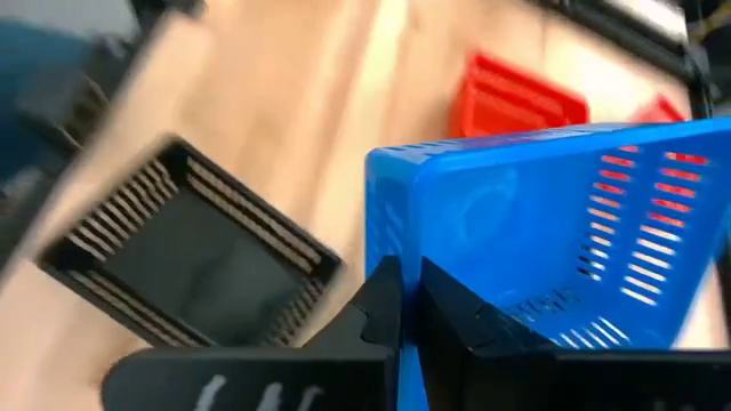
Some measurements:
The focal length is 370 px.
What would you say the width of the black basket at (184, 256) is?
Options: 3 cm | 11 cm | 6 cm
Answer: 11 cm
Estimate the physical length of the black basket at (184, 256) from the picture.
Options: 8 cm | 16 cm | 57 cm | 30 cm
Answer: 16 cm
